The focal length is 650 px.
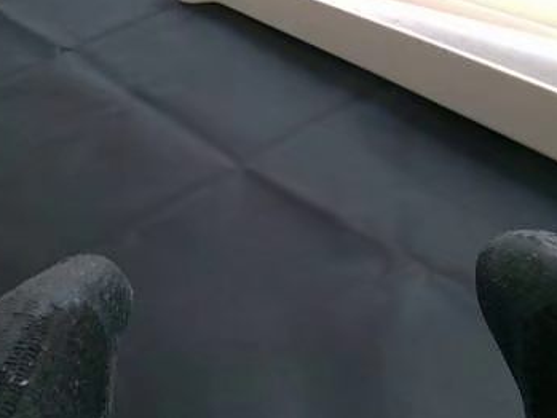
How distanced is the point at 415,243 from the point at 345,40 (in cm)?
18.3

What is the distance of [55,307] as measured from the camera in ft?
0.257

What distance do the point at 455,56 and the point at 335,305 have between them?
15.7 centimetres

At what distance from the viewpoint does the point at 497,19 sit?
359 mm

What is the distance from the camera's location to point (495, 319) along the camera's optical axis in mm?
96

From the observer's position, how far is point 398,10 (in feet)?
1.239

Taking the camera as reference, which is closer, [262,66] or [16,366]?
[16,366]

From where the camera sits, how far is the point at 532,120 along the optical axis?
30.3 cm

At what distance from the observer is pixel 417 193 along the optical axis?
0.298 metres

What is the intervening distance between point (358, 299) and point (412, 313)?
0.071 feet

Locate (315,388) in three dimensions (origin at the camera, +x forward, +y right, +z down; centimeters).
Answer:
(21.9, 1.2, 6.1)

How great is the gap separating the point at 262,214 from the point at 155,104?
140 millimetres

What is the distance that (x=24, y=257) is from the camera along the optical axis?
0.297 m

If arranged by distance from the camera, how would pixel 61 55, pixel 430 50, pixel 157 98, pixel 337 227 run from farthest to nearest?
1. pixel 61 55
2. pixel 157 98
3. pixel 430 50
4. pixel 337 227

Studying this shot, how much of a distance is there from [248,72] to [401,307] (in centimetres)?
22.8

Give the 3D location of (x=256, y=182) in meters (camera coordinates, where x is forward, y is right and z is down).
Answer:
(0.321, -0.011, -0.013)

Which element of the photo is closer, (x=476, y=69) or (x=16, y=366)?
(x=16, y=366)

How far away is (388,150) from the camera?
330 millimetres

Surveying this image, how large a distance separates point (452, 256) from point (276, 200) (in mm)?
88

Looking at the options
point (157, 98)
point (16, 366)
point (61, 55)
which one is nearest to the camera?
point (16, 366)

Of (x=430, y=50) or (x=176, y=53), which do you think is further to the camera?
(x=176, y=53)

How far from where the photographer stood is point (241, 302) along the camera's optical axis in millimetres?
256

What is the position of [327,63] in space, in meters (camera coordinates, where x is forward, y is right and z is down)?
(0.422, 0.033, -0.095)
